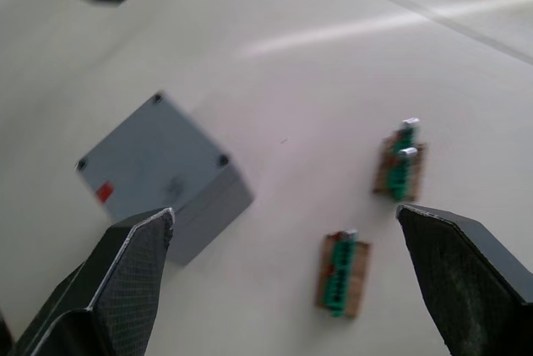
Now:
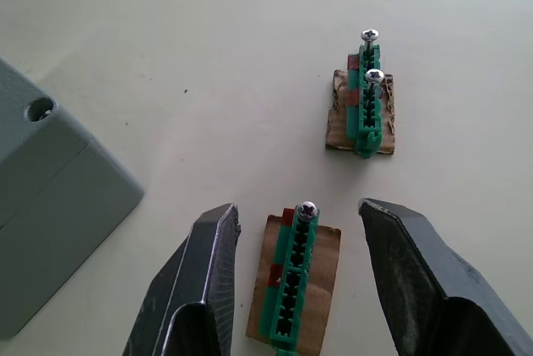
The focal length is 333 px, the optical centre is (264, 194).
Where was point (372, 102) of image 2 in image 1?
[405, 168]
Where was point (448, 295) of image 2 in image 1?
on the gripper
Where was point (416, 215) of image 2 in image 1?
on the gripper
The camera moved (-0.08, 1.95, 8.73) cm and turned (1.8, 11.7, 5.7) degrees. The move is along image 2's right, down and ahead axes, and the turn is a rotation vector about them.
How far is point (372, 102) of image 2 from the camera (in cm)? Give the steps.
Same point in image 1: (405, 168)
Lens distortion: small
Corrected for the turn = (405, 168) rotated by (-1.8, -11.7, -5.7) degrees = (328, 170)
Parallax in y = 170 - 102 = 68 px
Pixels from centre = 170 - 194 = -24 px
Depth = (focal length · move down - pixels from centre · move ahead) / parallax = (333 · 1.95 - (-24) · 8.73) / 68 = (649.35 - (-209.52)) / 68 = 858.87 / 68 = 12.6 cm
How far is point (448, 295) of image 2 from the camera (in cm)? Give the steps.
Same point in image 1: it moves with the camera, so can't triangulate
Estimated depth ≈ 5.8 cm
